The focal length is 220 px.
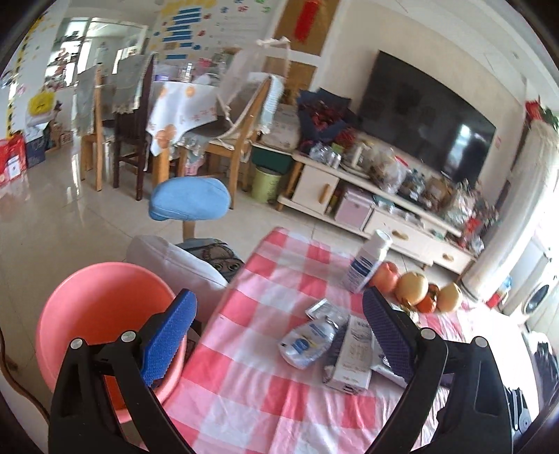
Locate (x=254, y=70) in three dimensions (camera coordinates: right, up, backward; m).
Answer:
(-0.211, 1.282, -1.357)

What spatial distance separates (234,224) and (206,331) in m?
1.079

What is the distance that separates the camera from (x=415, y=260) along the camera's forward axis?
156.0cm

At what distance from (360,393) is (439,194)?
1.688 metres

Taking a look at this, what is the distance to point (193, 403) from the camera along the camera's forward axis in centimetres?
17.3

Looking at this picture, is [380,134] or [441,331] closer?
[441,331]

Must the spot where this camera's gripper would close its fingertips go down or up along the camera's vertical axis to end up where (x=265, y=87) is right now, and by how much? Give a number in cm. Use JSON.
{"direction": "up", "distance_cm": 82.9}

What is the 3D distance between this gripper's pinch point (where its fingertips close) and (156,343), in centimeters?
8.2

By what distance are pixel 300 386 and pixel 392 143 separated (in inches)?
64.76

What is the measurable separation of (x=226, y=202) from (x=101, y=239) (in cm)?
79.4

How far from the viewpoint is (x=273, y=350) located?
27.2cm

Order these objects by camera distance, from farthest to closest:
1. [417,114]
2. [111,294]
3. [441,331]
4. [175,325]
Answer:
[417,114] → [441,331] → [111,294] → [175,325]

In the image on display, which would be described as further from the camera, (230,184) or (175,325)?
(230,184)

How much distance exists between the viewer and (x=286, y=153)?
1413 millimetres

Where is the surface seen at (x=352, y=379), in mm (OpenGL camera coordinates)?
(95, -197, -225)

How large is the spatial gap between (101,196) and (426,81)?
250.9 centimetres

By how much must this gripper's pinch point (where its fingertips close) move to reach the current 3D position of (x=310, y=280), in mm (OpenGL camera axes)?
(60, -63, -288)

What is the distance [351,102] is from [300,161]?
639mm

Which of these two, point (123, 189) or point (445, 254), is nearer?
point (123, 189)

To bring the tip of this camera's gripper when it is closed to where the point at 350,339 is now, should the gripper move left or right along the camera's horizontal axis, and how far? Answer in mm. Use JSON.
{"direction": "right", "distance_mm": 105}

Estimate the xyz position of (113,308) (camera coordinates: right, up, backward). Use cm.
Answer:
(-26.2, -12.2, -24.3)

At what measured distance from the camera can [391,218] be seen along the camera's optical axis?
54.01 inches

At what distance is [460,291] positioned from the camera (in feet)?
1.364

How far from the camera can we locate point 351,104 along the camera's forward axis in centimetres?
134.6

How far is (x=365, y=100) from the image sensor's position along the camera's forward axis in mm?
1266

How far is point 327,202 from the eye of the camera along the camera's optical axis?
145.0 cm

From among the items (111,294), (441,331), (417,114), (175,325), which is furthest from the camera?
(417,114)
